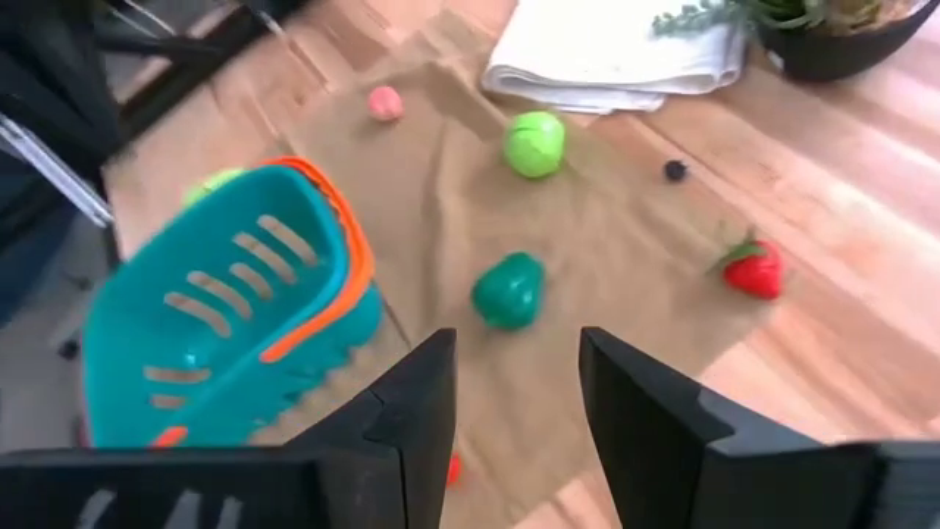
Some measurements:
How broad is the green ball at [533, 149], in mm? 46 mm
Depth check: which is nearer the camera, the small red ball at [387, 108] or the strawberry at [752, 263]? The strawberry
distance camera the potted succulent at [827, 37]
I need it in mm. 296 mm
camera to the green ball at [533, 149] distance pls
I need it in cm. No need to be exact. 37 cm
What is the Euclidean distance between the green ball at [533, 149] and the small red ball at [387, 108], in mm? 179 mm
